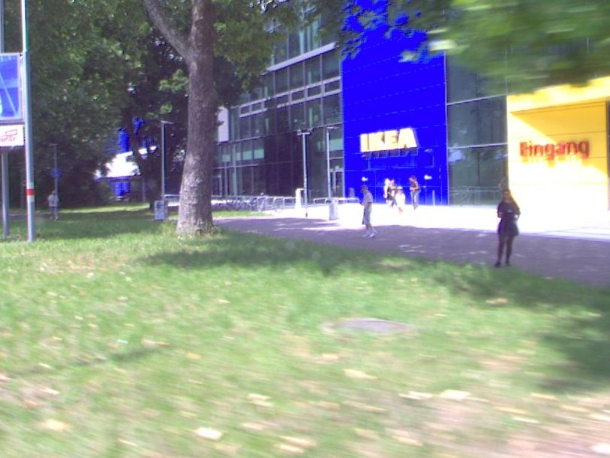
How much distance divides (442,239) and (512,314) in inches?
575

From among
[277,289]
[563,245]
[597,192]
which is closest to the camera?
[277,289]

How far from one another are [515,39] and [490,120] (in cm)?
5083

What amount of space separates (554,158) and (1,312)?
29303mm

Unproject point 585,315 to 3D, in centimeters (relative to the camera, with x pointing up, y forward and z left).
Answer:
(-87, 806, -296)

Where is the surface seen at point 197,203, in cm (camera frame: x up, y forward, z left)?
(62, 1817, 269)

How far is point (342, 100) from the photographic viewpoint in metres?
48.4

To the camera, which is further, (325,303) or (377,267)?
(377,267)

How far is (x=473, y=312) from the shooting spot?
8244 mm

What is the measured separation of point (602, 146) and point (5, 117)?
2396 cm

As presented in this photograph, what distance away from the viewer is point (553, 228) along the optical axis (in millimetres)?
24263

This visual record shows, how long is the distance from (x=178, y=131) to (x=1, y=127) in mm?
31259

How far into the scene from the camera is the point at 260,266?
1091 cm

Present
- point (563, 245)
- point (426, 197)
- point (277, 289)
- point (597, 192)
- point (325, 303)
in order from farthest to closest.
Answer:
point (426, 197) > point (597, 192) > point (563, 245) > point (277, 289) > point (325, 303)

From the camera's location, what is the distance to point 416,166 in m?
41.3

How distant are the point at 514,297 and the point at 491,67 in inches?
194

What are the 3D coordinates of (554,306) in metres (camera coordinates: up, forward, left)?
(-0.82, 8.42, -2.75)

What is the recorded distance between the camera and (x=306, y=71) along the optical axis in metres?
53.1

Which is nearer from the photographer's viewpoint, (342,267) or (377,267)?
(342,267)

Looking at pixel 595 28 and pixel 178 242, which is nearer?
pixel 595 28

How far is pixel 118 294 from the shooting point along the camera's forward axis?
803 cm

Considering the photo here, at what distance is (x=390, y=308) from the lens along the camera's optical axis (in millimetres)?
7932

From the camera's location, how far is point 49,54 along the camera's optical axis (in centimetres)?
2778
